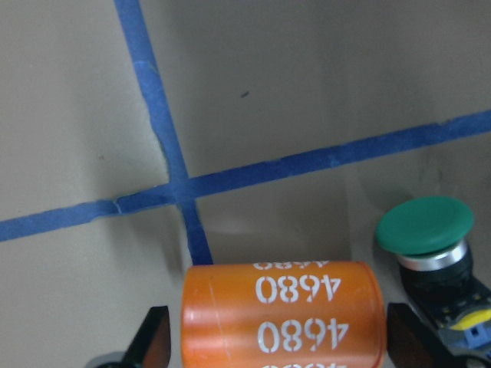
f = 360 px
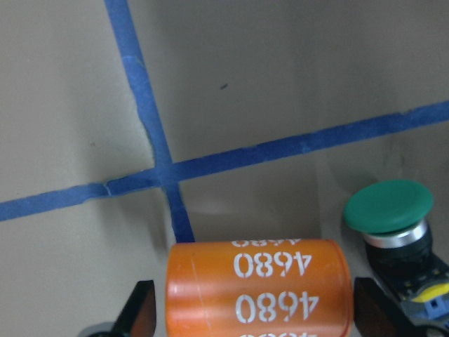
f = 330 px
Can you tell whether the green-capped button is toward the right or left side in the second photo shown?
right
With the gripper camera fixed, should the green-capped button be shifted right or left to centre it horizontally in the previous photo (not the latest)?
left
